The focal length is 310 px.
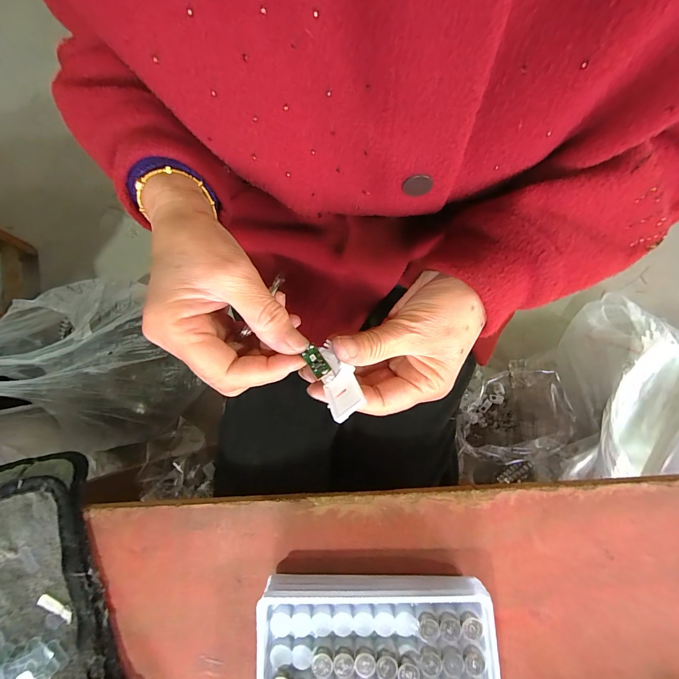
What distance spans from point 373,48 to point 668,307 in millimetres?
912

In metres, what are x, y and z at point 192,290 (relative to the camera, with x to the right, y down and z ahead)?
(-0.077, -0.025, 0.164)

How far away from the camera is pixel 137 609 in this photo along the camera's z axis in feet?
0.666

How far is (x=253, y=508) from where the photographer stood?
0.210 m

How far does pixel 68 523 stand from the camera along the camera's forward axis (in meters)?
0.208

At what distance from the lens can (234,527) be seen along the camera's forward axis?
0.684 ft

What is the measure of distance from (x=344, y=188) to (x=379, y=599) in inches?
10.47

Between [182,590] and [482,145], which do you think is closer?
[482,145]

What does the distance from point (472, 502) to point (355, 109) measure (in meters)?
0.250

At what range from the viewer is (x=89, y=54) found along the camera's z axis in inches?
8.66

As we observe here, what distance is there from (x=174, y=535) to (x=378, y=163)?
276 mm

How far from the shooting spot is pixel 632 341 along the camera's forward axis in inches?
22.71

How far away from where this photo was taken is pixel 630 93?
6.37 inches

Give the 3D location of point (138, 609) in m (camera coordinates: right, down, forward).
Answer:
(-0.130, 0.175, 0.203)

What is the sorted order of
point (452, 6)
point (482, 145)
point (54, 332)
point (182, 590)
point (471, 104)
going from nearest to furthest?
point (452, 6)
point (471, 104)
point (482, 145)
point (182, 590)
point (54, 332)

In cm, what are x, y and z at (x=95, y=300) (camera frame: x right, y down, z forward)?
(-50.1, -7.9, 64.6)

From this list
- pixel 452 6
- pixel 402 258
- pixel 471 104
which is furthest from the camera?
pixel 402 258

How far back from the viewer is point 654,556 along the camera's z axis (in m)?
0.193

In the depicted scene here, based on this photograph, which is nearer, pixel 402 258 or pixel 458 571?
pixel 458 571

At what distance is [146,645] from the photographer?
20.0 centimetres

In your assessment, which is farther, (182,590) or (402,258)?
(402,258)

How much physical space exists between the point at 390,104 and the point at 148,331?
17.1 cm

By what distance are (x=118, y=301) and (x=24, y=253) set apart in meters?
0.401
